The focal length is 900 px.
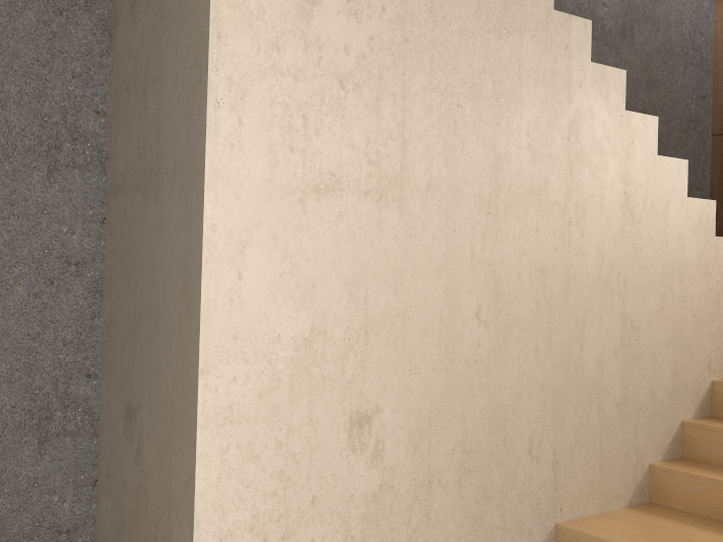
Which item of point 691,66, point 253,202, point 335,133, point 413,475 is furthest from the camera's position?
point 691,66

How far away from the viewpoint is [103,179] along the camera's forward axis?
3.42 metres

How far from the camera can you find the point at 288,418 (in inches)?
118

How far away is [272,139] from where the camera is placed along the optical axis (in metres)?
2.94

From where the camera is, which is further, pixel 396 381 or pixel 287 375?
pixel 396 381

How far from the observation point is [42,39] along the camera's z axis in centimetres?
326

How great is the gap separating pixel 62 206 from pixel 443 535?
1.89 meters

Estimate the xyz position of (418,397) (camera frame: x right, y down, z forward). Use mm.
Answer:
(212, 468, 3354)

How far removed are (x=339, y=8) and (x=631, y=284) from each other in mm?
1922

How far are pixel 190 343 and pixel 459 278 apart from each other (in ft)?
3.69

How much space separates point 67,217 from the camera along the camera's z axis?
131 inches

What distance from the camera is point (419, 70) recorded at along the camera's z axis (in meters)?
3.32

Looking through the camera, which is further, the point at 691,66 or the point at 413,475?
the point at 691,66

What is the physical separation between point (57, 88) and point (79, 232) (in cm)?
54

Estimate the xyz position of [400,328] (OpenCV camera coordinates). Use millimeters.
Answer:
(142, 209, 3291)

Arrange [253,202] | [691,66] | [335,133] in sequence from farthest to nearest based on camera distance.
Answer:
1. [691,66]
2. [335,133]
3. [253,202]

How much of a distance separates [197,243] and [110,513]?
3.86 ft

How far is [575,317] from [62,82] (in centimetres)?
229

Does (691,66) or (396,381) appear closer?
(396,381)

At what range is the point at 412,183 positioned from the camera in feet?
10.9

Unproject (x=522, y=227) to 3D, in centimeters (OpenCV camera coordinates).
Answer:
(65, -18, 367)

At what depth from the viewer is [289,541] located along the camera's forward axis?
302 cm

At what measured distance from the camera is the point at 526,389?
12.2 ft
